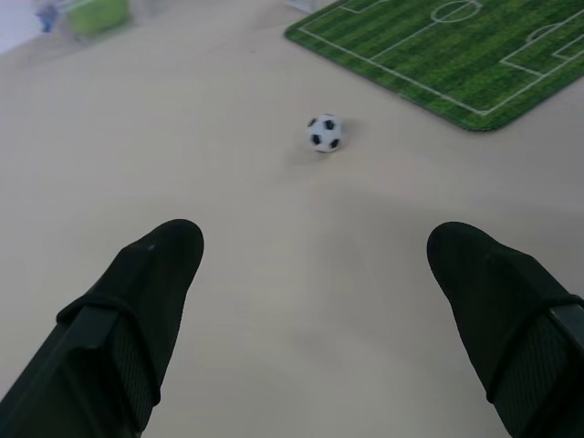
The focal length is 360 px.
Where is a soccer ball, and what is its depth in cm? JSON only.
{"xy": [323, 133], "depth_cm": 22.3}
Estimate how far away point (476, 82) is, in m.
0.222
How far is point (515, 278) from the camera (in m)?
0.069
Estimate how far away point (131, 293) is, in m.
0.066
